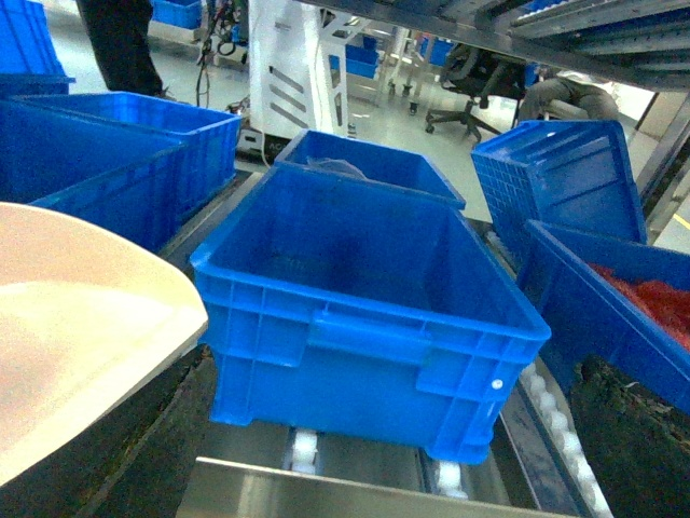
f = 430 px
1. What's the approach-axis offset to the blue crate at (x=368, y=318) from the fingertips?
21.7 cm
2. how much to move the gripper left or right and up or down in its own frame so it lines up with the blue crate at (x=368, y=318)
right by 0.1 cm and down by 15.0 cm
